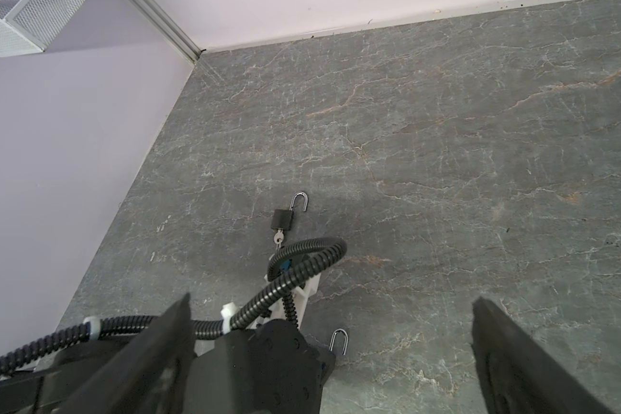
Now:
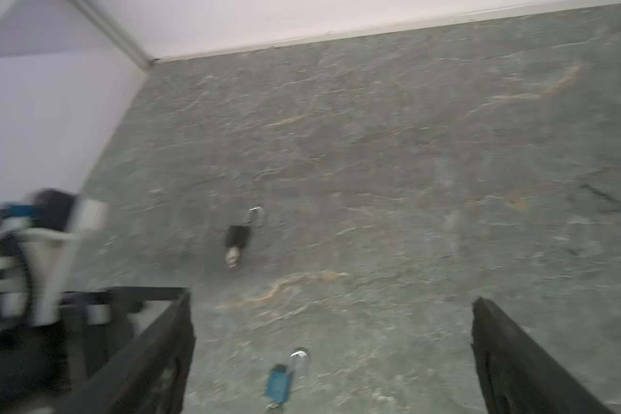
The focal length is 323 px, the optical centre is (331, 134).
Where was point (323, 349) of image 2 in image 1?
[367, 329]
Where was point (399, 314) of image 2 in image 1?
[442, 301]
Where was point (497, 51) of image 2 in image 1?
[550, 38]
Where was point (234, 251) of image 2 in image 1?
[280, 234]
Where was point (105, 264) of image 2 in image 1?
[163, 240]
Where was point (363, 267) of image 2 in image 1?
[406, 254]
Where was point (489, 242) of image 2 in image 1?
[538, 236]
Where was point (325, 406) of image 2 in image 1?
[368, 382]
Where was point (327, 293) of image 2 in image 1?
[370, 277]
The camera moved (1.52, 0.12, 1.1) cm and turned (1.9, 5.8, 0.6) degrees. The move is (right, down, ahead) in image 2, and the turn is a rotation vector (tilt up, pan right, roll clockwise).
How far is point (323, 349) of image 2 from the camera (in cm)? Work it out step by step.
Match in image 1: (367, 329)
Lens distortion: small, but non-square pixels can throw off triangulation
Depth by eye ≈ 36.5 cm
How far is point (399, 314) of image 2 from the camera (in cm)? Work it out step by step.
Match in image 1: (442, 301)
Lens distortion: small, but non-square pixels can throw off triangulation
Depth by eye ≈ 35.9 cm
